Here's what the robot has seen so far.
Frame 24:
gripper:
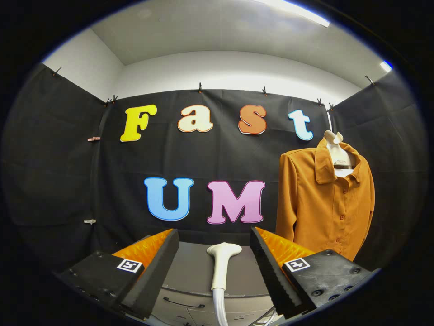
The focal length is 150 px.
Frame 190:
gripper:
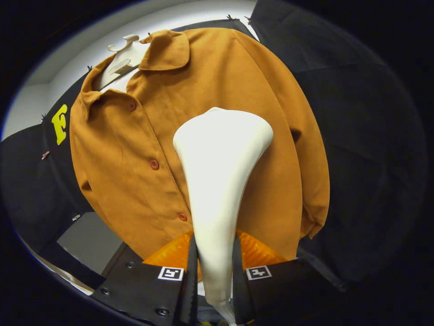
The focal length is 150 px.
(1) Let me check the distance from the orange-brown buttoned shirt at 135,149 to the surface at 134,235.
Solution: 19.8 centimetres
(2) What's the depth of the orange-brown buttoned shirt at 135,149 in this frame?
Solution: 17.9 centimetres
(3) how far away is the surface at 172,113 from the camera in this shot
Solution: 16.0 centimetres
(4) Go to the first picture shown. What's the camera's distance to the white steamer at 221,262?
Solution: 32.7 centimetres
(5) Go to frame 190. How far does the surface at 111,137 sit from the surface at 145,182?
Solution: 9.8 centimetres
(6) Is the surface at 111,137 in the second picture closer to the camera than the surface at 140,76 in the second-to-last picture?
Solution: Yes
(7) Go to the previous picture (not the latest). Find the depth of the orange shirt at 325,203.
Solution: 34.2 centimetres
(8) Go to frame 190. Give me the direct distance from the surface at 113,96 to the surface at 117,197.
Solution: 19.2 centimetres
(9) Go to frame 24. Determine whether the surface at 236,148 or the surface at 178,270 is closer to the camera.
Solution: The surface at 178,270
